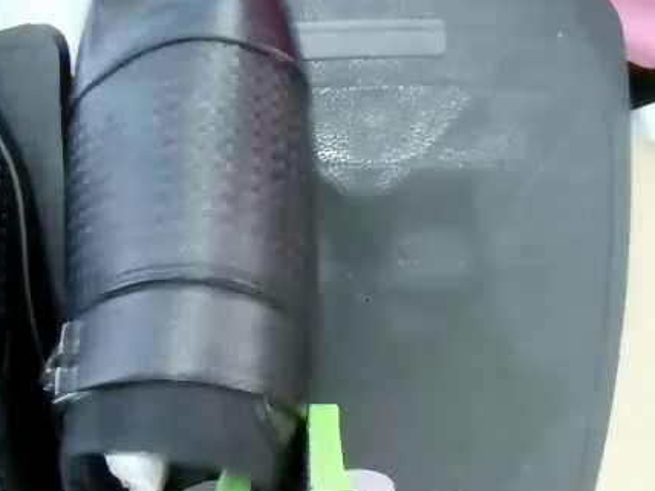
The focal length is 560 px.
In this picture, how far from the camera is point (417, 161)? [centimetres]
19.9cm

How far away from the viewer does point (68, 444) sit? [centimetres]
12.5cm

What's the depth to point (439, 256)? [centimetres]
20.4cm

